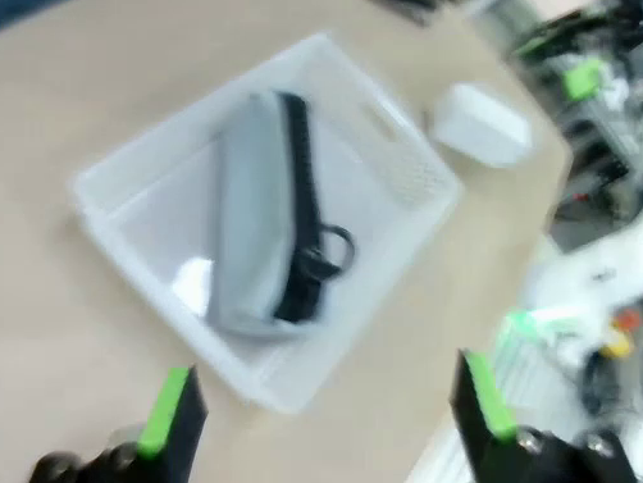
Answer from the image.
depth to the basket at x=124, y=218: 14.0in.
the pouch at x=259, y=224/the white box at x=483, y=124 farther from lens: The white box.
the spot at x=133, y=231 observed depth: 14.0in.
